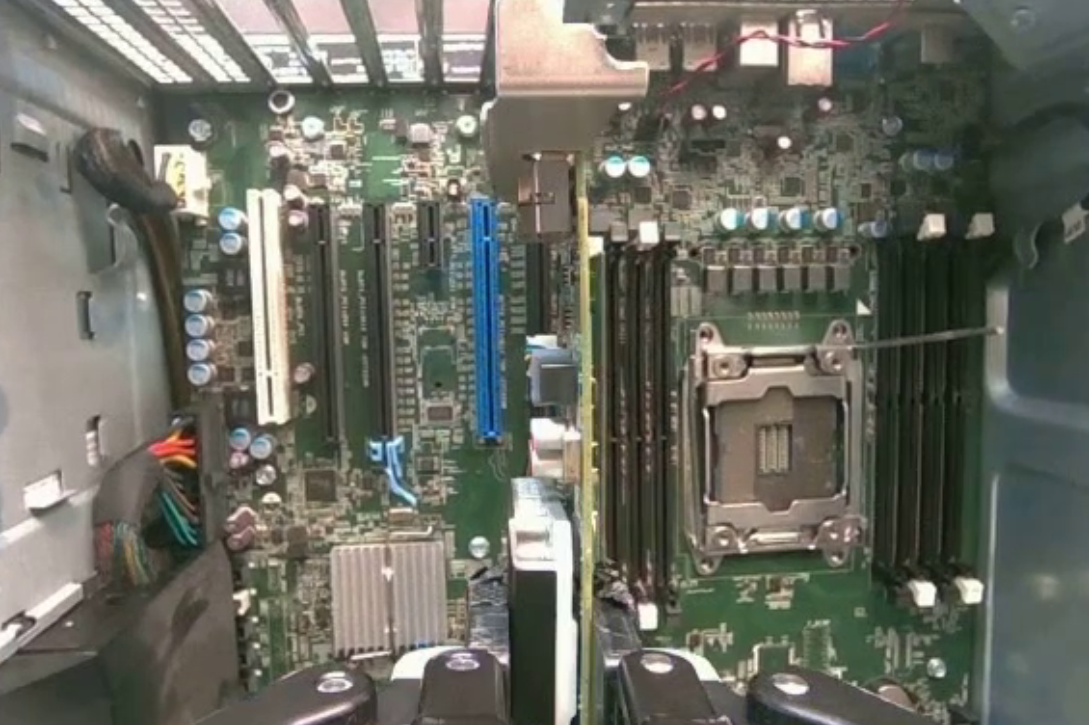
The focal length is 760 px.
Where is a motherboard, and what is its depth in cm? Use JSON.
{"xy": [787, 236], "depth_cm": 30.3}
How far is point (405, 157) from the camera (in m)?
0.290
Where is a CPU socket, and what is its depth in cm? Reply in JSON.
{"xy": [770, 430], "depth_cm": 30.7}
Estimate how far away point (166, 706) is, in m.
0.213
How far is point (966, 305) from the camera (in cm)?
30.9
